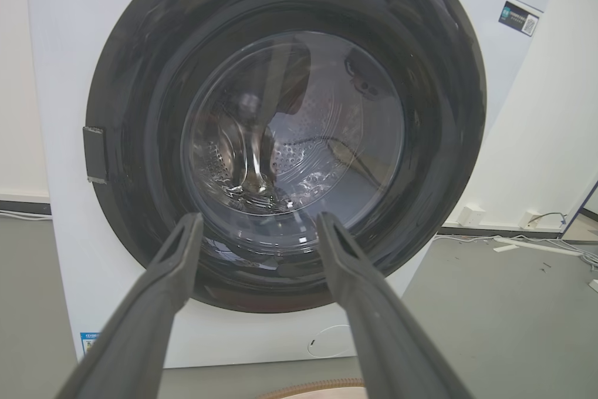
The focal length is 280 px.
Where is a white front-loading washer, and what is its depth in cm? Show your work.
Pixel: (273, 100)
Endpoints: (47, 171), (471, 171)
Size in the image = 471 − 47 = 424 px
Physical size ≈ 53.5 cm
Distance = focal length × physical size / size in the image = 280 × 53.5 / 424 = 35.3 cm
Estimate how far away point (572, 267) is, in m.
1.048
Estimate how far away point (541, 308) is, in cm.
83.6
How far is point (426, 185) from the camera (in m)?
0.398
